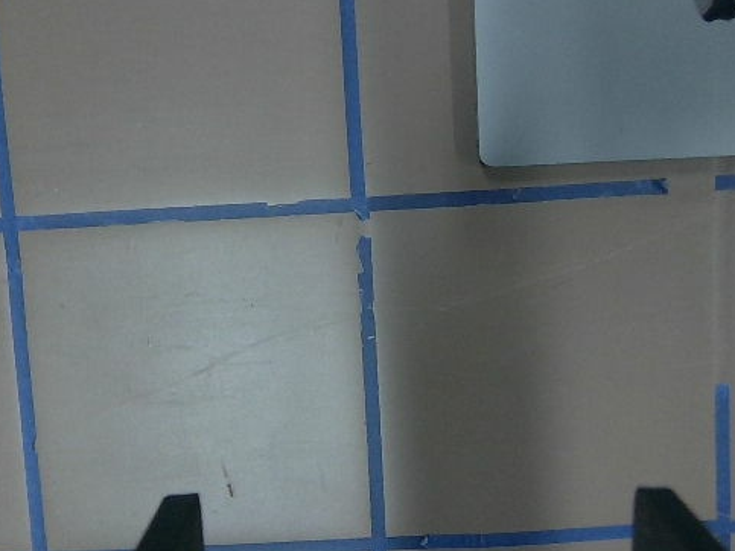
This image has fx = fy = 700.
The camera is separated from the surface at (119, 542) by 51.2 cm.
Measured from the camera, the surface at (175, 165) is 47.7 cm away.
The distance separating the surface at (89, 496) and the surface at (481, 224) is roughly 33.9 cm.
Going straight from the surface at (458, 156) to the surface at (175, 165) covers 19.3 cm.
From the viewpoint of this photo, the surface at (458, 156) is 47.4 cm away.
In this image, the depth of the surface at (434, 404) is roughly 49.6 cm.
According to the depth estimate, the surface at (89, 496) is 50.8 cm from the camera.
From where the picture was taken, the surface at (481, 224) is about 48.0 cm away.
